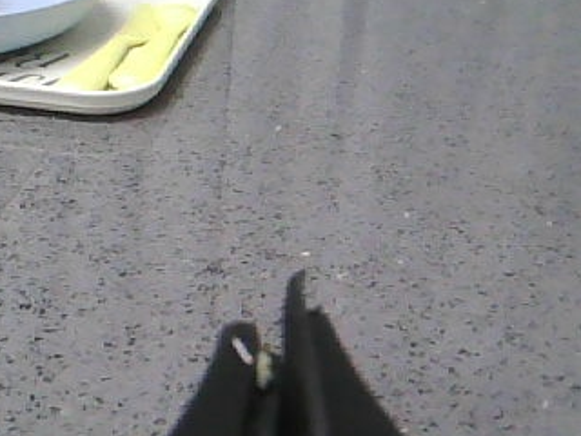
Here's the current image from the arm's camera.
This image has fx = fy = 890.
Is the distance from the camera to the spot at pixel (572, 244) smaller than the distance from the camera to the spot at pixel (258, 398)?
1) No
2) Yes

1

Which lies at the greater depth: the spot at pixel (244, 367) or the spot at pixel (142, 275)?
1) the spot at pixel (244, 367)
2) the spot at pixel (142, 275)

2

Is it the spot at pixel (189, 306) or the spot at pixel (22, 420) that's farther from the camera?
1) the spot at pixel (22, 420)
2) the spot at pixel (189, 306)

2

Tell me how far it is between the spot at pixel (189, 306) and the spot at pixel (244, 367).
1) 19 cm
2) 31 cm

1

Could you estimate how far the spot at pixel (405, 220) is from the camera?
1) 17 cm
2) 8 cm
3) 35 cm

3

